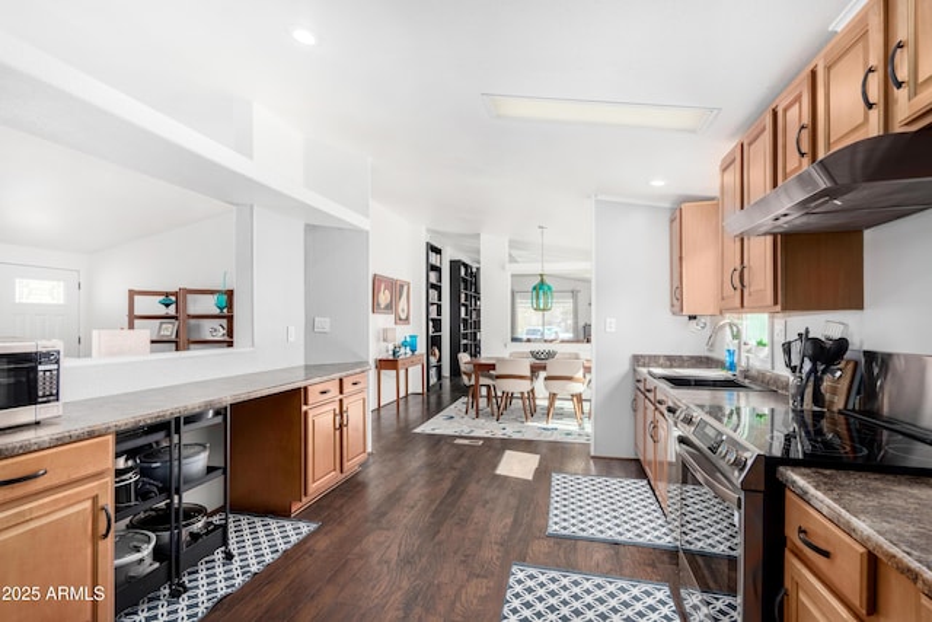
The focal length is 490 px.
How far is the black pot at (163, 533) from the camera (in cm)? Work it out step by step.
Opposite edges: (128, 526), (205, 526)
Actual span ≈ 37.9 cm
Apparent span = 205 − 128 = 77 px
Depth = focal length × actual span ÷ apparent span = 490 × 37.9 ÷ 77 = 241.2 cm
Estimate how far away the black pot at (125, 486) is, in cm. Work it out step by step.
Opposite edges: (127, 467), (127, 506)
Actual span ≈ 16.5 cm
Apparent span = 506 − 467 = 39 px
Depth = focal length × actual span ÷ apparent span = 490 × 16.5 ÷ 39 = 207.3 cm
